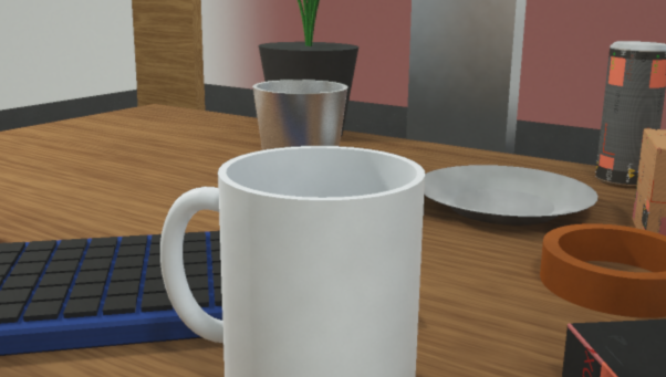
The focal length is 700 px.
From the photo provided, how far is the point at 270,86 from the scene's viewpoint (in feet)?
2.039

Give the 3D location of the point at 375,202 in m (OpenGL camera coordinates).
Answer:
(0.016, -0.005, -0.257)

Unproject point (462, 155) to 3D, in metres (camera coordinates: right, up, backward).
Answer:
(0.144, 0.037, -0.775)

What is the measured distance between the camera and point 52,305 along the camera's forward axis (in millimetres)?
375

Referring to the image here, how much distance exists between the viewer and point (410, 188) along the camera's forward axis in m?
0.268

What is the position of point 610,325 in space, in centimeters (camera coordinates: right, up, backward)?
(13.1, -6.5, -32.8)

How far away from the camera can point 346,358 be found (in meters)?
0.271

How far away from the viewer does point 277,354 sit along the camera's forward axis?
0.893 feet

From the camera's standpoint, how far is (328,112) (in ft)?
1.882

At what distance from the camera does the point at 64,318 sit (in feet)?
1.205

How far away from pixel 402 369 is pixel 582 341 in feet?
0.290

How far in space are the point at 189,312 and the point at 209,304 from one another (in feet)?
0.179

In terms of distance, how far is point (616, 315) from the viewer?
40.3 centimetres

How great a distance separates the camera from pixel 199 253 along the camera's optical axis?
44.6 centimetres

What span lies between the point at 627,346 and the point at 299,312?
0.499 ft
